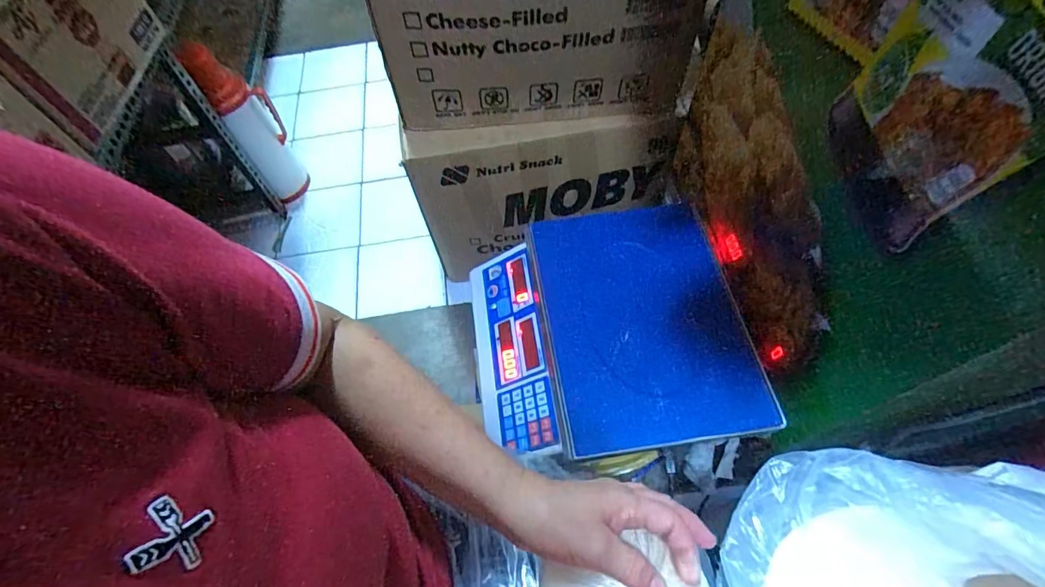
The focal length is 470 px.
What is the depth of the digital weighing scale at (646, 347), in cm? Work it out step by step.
Endpoints: (482, 413), (766, 372)
Actual span ≈ 34.7 cm
Span in the image = √((766 - 482)² + (413 - 372)²) = 287 px
Depth = focal length × actual span / span in the image = 470 × 34.7 / 287 = 56.8 cm
